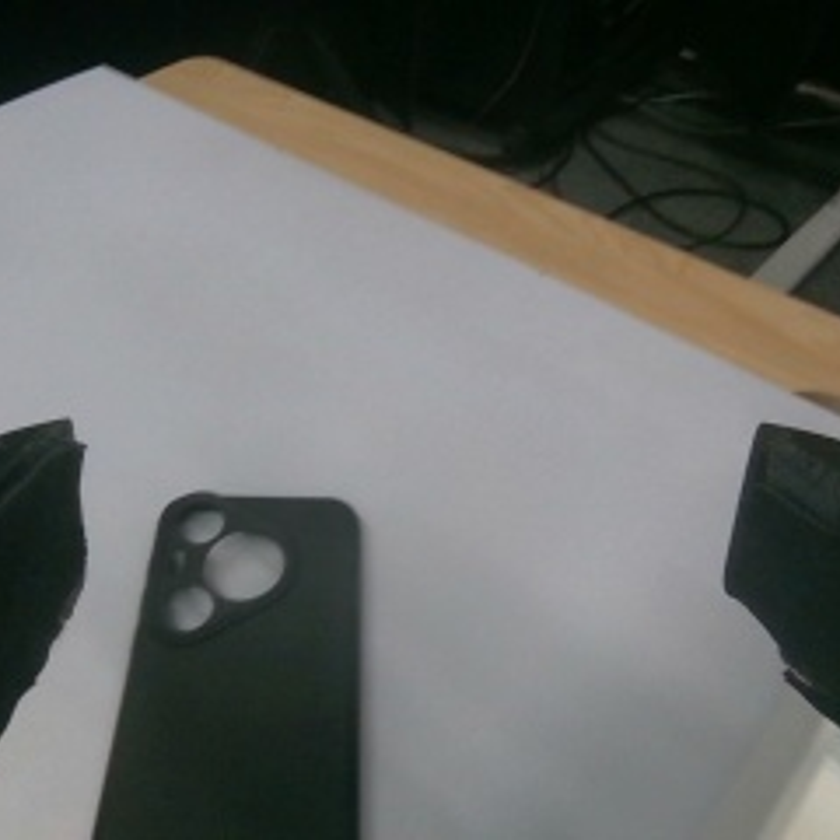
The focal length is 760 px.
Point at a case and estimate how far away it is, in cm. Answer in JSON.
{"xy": [232, 684], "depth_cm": 24.7}
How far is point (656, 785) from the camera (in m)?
0.23
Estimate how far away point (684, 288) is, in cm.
42.4
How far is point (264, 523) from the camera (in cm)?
28.9
